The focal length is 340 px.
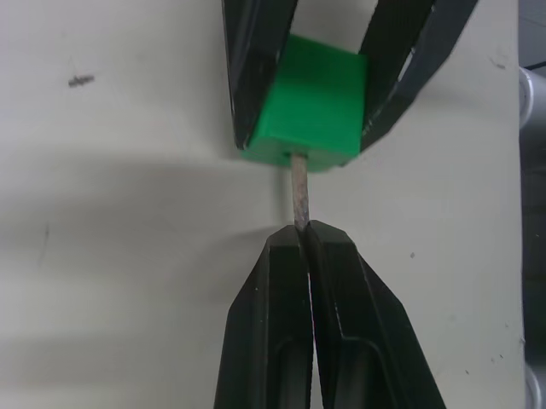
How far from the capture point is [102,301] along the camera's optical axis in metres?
0.092

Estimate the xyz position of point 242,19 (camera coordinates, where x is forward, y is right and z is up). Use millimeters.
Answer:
(68, -6, 38)

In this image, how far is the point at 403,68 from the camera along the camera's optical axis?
78mm

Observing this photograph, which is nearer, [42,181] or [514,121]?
[42,181]

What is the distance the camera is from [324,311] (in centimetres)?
6.5

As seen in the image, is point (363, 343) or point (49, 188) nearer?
point (363, 343)

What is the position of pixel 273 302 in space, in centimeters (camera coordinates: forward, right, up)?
(6.3, 0.0, -1.8)

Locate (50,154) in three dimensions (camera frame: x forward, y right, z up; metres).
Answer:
(0.093, -0.062, 0.014)

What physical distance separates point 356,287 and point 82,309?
7.4 centimetres

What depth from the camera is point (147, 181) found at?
0.322 ft

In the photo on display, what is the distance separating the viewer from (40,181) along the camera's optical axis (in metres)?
0.092

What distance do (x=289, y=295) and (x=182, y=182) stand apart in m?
0.053

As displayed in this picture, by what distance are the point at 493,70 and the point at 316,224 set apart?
0.353ft

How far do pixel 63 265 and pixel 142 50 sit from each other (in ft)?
0.219

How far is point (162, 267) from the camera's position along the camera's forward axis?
0.097 meters

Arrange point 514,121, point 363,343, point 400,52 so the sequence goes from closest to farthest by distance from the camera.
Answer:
1. point 363,343
2. point 400,52
3. point 514,121

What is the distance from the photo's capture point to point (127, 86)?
3.94 inches

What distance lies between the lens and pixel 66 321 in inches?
3.53

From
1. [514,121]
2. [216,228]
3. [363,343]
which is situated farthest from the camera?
[514,121]

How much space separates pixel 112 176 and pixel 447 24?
0.092 meters

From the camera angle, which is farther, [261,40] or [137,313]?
[137,313]

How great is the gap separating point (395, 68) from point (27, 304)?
11.2cm

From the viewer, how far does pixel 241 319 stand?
6.5cm
